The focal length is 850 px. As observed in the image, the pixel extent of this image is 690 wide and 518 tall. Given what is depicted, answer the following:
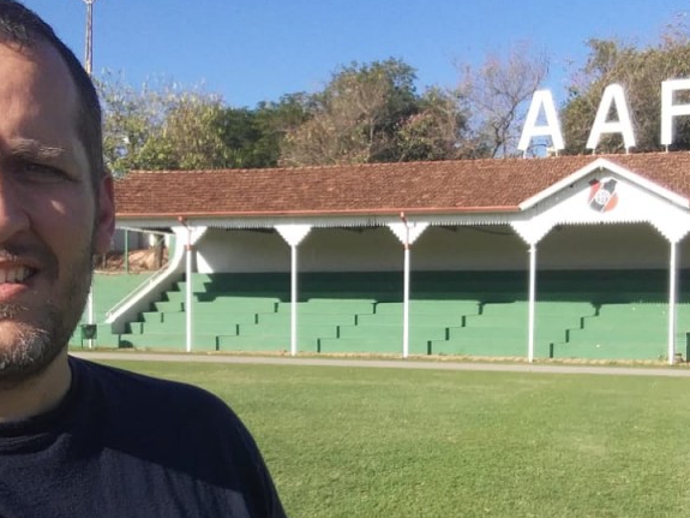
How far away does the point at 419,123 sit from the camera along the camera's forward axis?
4608 centimetres

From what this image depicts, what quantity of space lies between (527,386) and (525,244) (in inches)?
516

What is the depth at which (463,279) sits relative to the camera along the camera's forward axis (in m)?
27.1

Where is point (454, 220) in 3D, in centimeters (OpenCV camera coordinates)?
(292, -101, 2277)

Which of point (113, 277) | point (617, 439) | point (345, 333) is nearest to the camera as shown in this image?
point (617, 439)

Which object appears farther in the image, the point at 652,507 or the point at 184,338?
the point at 184,338

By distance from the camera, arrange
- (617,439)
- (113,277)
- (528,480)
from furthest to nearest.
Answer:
(113,277) → (617,439) → (528,480)

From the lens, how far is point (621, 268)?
26254 mm

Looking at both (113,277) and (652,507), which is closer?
(652,507)

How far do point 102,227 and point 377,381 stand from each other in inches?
554

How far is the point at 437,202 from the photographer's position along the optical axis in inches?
901

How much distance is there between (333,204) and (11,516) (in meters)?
22.4

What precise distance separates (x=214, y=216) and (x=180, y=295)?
5.24m

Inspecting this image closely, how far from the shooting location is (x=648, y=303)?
22.9 metres

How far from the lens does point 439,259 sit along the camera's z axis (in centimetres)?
2839

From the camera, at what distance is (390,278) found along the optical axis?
27961 millimetres

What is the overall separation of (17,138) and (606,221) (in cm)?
2108

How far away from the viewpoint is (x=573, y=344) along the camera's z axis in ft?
70.3

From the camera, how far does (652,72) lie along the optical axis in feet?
132

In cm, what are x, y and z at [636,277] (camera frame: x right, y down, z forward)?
(875, 54, 2529)

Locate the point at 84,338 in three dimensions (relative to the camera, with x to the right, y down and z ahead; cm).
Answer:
(-771, 237, 2556)

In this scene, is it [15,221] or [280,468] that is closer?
[15,221]

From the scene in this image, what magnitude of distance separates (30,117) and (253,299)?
2573 cm
